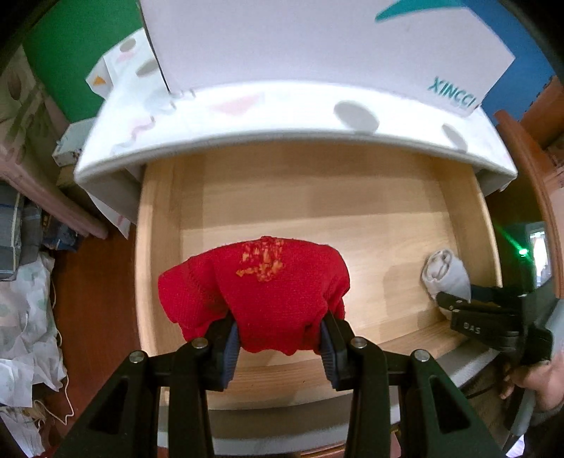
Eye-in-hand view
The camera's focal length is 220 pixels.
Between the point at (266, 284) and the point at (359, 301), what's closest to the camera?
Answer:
The point at (266, 284)
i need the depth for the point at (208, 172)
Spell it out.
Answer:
Twenty-six centimetres
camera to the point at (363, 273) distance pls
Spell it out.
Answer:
Twenty-five centimetres
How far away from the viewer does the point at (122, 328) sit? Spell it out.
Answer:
Sixty-three centimetres
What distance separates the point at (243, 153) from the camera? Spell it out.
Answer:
Twenty-seven centimetres
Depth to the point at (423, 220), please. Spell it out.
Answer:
Twenty-seven centimetres
